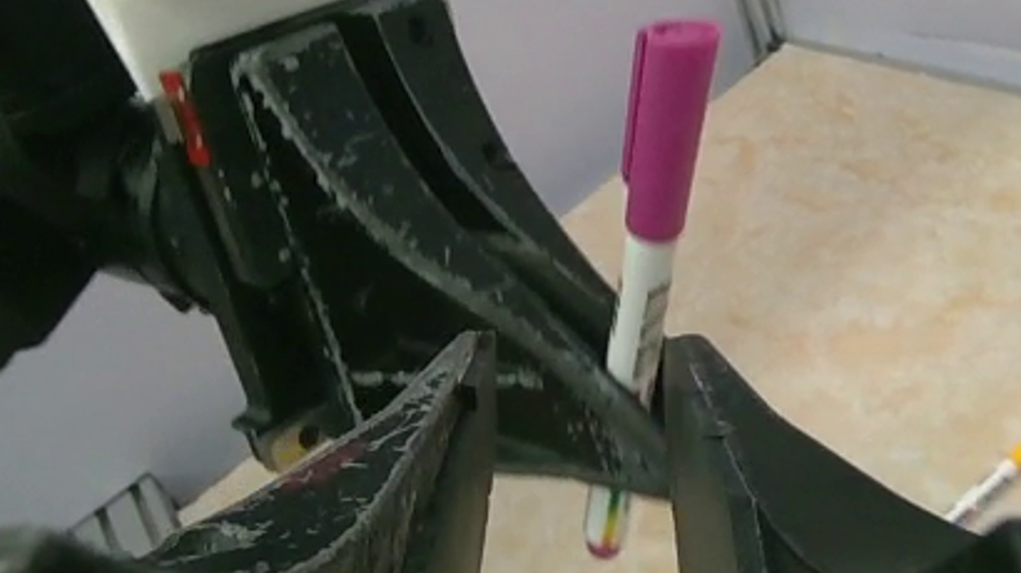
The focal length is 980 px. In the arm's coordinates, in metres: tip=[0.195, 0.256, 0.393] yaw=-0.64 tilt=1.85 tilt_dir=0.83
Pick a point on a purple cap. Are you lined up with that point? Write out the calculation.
Purple cap: pixel (676, 51)
Spot straight below the gripper: below the picture
Gap right in the picture ≈ 0.025 m
Gap up in the picture ≈ 0.031 m
Picture right, in the arm's axes = (cos(yaw), sin(yaw)) = (cos(-0.64), sin(-0.64)) = (0.802, -0.597)
Picture up, in the arm's axes = (-sin(yaw), cos(yaw)) = (0.597, 0.802)
Move = gap right × picture right + gap up × picture up = 0.025 × (0.802, -0.597) + 0.031 × (0.597, 0.802) = (0.039, 0.010) m
New position = tip + move = (0.195, 0.256) + (0.039, 0.010) = (0.234, 0.266) m
Distance to move = √(0.039² + 0.010²) = 0.040 m
Lined up (within 0.02 m)? 0.040 ≥ 0.02, so no
